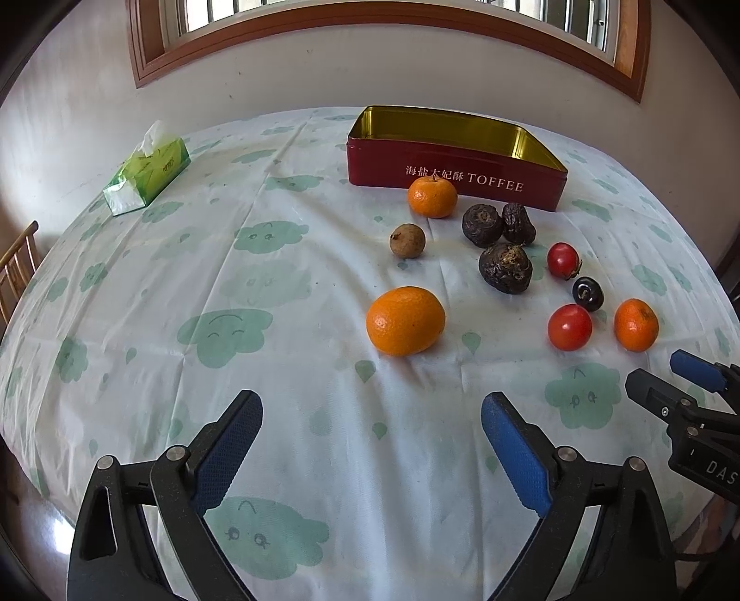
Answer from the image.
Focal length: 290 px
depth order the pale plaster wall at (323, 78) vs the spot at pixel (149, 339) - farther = The pale plaster wall at (323, 78)
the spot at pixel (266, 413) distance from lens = 5 inches
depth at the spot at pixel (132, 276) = 8 inches
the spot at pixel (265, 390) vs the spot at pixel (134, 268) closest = The spot at pixel (265, 390)
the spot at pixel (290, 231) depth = 9 inches
